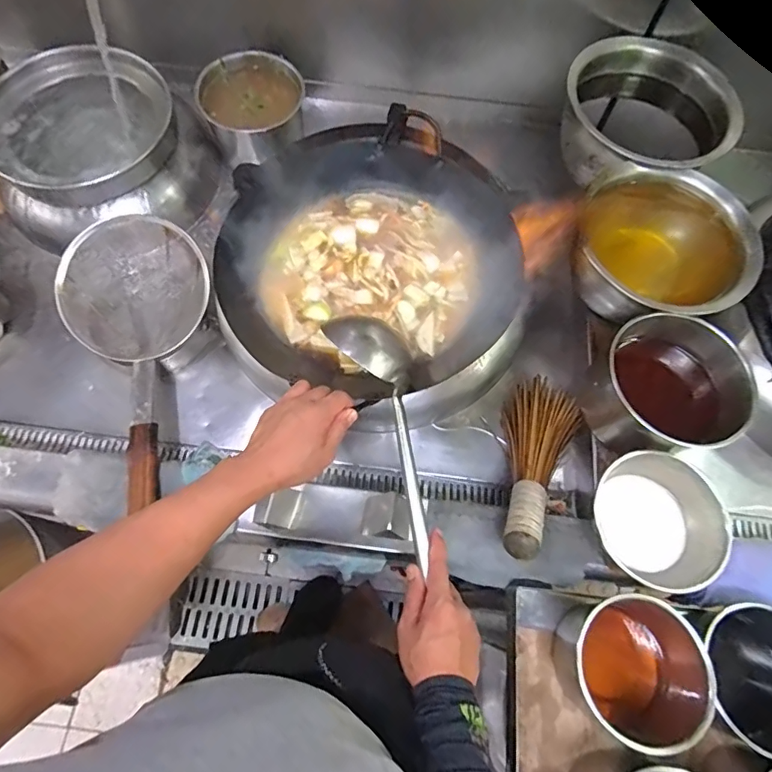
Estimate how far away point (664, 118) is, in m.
0.72
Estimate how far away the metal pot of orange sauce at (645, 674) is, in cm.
59.0
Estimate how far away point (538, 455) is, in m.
0.66
